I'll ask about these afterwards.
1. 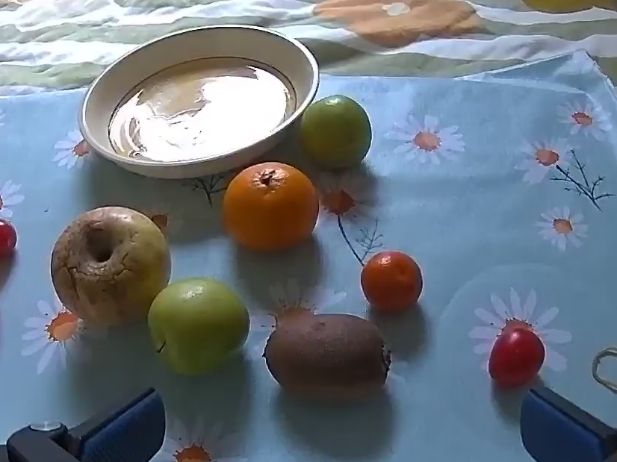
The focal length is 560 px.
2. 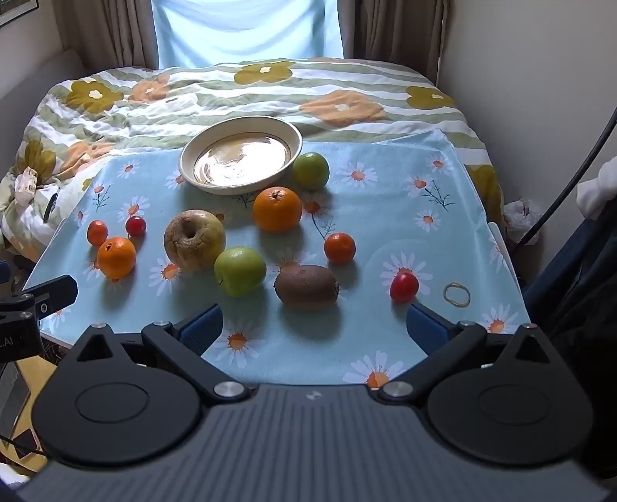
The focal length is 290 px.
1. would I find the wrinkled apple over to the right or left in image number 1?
Left
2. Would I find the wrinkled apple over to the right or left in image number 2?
Left
